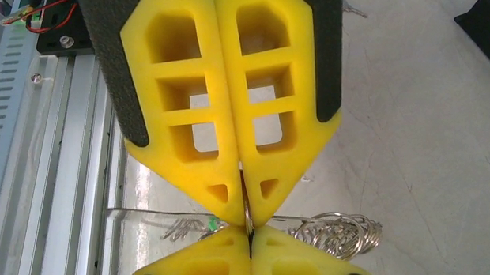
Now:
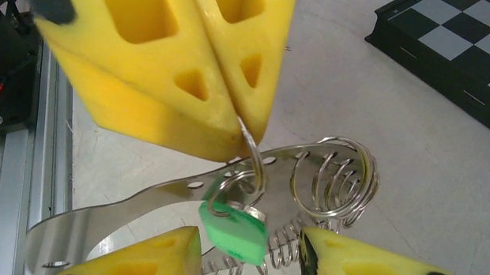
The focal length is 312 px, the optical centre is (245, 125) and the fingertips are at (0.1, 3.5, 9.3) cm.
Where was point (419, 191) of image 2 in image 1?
[465, 199]
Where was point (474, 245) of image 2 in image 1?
out of view
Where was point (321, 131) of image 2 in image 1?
[378, 115]
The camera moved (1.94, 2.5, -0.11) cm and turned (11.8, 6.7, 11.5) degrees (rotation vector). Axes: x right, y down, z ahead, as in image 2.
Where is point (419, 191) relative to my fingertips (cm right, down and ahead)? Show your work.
Match in image 1: (465, 199)
Lens distortion: small
With the camera's turn undone = (465, 199) rotated by (-11.8, -6.7, -11.5) degrees = (441, 220)
Disparity in y = 220 - 191 = 29 px
Pixels from centre = 220 - 125 = 95 px
Depth = (focal length · move down - pixels from centre · move ahead) / disparity = (312 · 2.5 - 95 · (-0.11)) / 29 = (780 - (-10.45)) / 29 = 790.45 / 29 = 27.3 cm
Right of the camera = (x - centre x) · depth / focal length = (419 - 245) · 27.3 / 312 = 15.2 cm
Down from the camera = (y - centre y) · depth / focal length = (191 - 125) · 27.3 / 312 = 5.8 cm
Offset = (right, down, depth) - fingertips = (15.2, 5.8, 27.3) - (0.1, 3.5, 9.3) = (15.1, 2.3, 18.0) cm
Would the fingertips close on that exact spot? no
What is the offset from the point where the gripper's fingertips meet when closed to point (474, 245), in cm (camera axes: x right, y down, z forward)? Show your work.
Match in image 1: out of view, so can't triangulate
Depth ≈ 24.8 cm
Right of the camera ≈ 18.5 cm
Down from the camera ≈ 9.6 cm
Offset = (right, down, depth) - fingertips = (18.5, 9.6, 24.8) - (0.1, 3.5, 9.3) = (18.4, 6.1, 15.5) cm
Would the fingertips close on that exact spot? no
